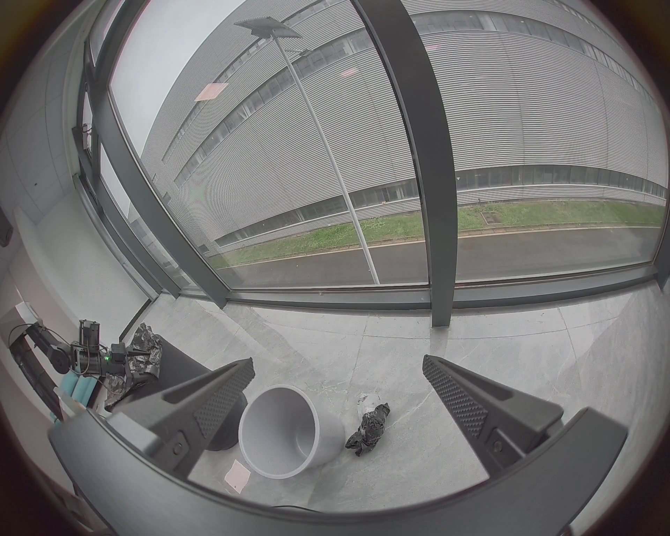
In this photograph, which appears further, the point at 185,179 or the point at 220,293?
the point at 220,293

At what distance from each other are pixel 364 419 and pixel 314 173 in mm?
727

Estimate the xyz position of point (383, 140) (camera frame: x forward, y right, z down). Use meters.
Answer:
(0.387, 0.124, -0.322)

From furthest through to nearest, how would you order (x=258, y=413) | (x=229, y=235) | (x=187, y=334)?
(x=187, y=334)
(x=229, y=235)
(x=258, y=413)

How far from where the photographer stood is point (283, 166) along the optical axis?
1.678 feet

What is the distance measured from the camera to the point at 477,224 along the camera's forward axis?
0.450 meters

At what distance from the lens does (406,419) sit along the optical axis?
0.396 meters

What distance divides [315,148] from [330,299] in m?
0.596

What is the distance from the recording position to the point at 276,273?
895 millimetres

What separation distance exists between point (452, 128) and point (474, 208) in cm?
23.3

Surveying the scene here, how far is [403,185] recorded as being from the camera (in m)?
0.450

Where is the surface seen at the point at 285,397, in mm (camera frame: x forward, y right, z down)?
(416, -130, 347)

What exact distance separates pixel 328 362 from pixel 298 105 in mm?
827

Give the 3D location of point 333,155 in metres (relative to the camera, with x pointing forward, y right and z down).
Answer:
(0.453, -0.002, -0.313)

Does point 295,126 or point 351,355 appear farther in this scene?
point 351,355

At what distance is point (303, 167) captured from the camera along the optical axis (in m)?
0.500

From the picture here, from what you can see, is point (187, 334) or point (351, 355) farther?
point (187, 334)

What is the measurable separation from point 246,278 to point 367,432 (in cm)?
97.8

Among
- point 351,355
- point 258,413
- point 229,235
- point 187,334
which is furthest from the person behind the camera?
point 187,334

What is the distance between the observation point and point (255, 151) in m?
0.497

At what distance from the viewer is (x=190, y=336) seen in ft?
3.540

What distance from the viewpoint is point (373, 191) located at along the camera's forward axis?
19.37 inches

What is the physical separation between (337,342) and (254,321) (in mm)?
536
